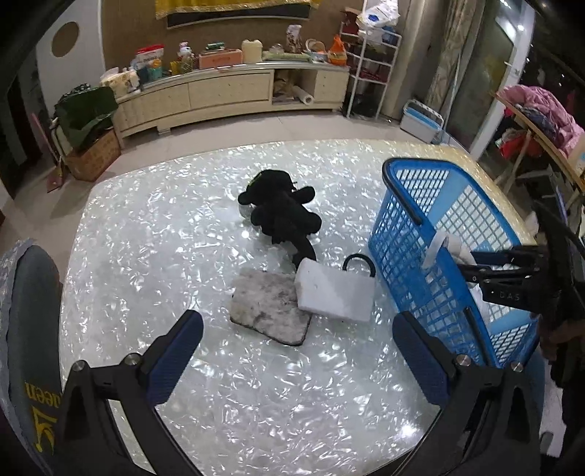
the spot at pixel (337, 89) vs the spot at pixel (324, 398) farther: The spot at pixel (337, 89)
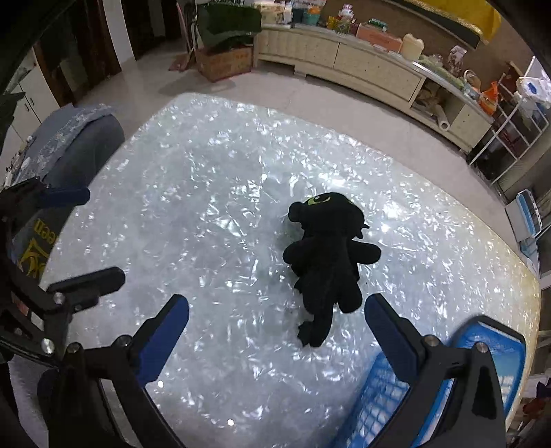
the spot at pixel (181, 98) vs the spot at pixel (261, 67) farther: The spot at pixel (261, 67)
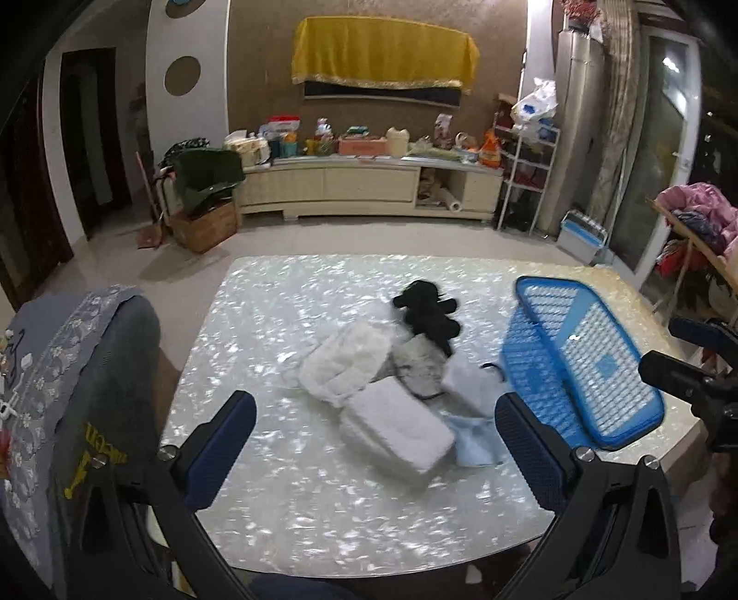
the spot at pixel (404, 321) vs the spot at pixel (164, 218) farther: The spot at pixel (164, 218)
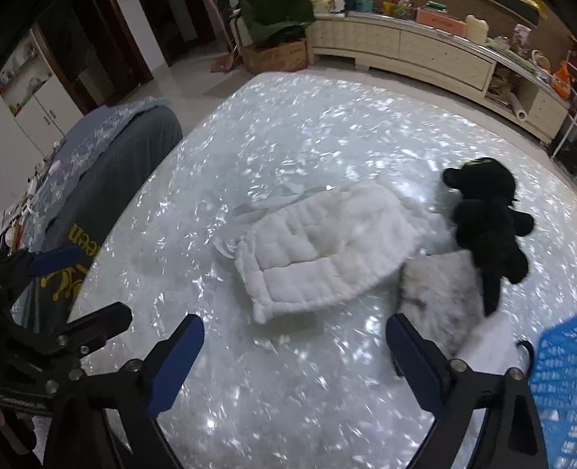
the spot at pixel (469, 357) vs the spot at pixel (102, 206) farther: The spot at pixel (102, 206)
